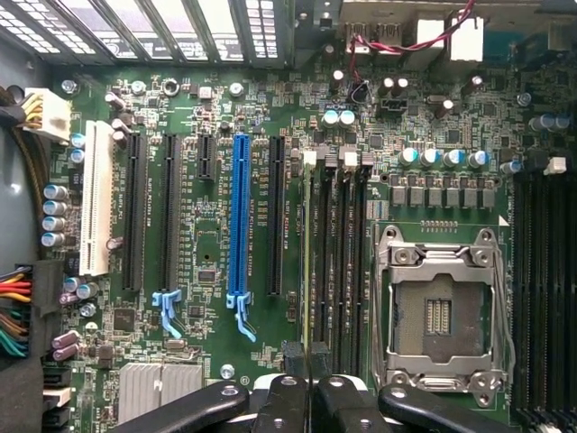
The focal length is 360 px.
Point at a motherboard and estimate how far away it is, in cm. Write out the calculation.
Position in the image: (247, 212)
Edge pixels: (50, 249), (516, 240)
Span in pixels = √((516 - 50)² + (249 - 240)²) = 466 px
Actual span ≈ 27.4 cm
Distance = focal length · actual span / span in pixels = 360 · 27.4 / 466 = 21.2 cm
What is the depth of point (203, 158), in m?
0.200
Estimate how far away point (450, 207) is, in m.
0.207
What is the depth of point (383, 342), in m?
0.204
